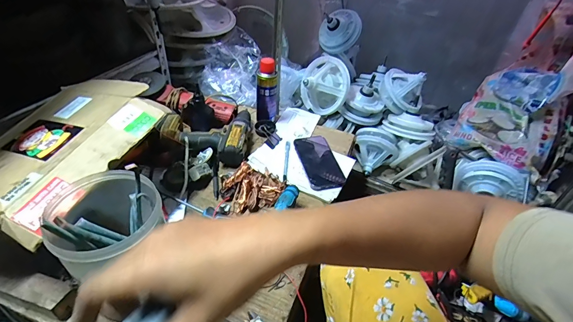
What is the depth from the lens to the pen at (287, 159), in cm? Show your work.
Edges: (288, 141), (284, 182)
Actual size across the view ≈ 9.6 cm
Size in the image = sqrt((288 - 284)^2 + (182 - 141)^2) = 41 px
Focal length ≈ 330 px
Distance from the camera = focal length * actual size / size in the image = 330 * 9.6 / 41 = 77.3 cm
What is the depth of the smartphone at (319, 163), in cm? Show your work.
Edges: (308, 137), (331, 188)
Actual size across the view ≈ 12.7 cm
Size in the image = sqrt((331 - 308)^2 + (188 - 137)^2) = 56 px
Distance from the camera = focal length * actual size / size in the image = 330 * 12.7 / 56 = 74.8 cm
